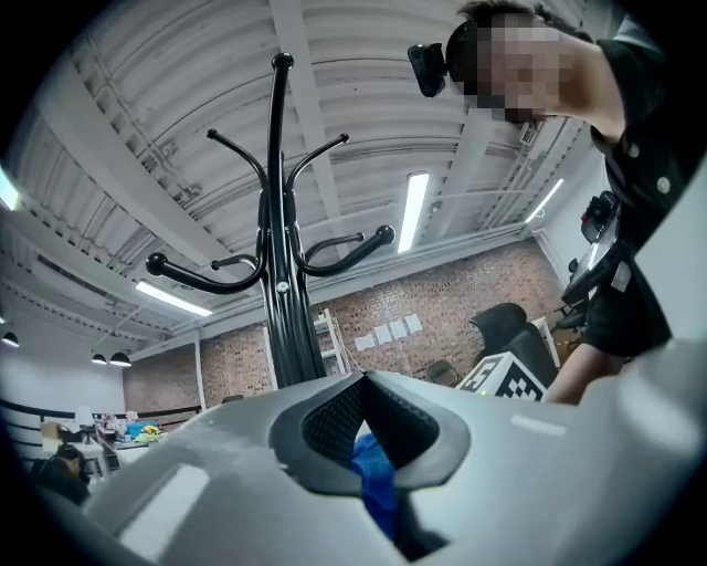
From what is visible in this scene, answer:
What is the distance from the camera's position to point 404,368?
8.119ft

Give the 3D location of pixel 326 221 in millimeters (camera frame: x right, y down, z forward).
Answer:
(-369, -722, 1677)

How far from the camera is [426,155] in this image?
155.3cm

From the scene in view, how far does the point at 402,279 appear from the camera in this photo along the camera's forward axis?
3.014m

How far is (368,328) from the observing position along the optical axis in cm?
273.5

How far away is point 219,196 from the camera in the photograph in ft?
4.128

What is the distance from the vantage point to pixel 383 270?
3090mm

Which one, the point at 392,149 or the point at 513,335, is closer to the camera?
the point at 513,335

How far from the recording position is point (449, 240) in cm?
272.6

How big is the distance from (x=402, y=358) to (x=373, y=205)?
2.343 meters

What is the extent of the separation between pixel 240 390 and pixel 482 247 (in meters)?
5.683

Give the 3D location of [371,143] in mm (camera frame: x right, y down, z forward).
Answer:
(103, -1441, 1327)

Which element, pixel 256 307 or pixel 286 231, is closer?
pixel 286 231

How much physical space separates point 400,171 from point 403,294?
1.933 m

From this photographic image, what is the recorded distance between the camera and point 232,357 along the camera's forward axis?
262.9 cm

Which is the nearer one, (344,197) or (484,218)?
(344,197)

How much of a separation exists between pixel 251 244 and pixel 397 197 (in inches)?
82.24

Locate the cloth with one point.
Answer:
[376,485]
